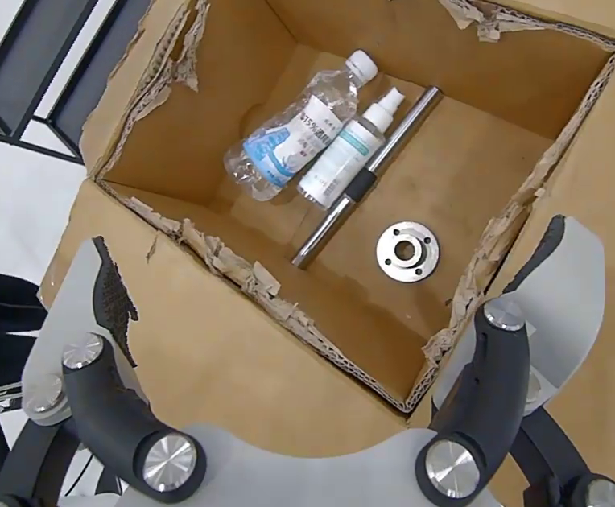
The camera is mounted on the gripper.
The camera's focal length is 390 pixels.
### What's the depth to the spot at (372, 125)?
Approximately 36.6 cm

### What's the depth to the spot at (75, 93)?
Approximately 153.1 cm

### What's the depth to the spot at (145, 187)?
Approximately 36.6 cm

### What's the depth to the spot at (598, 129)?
Approximately 18.9 cm

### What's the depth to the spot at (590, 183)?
Approximately 19.0 cm

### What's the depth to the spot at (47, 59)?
Approximately 118.4 cm

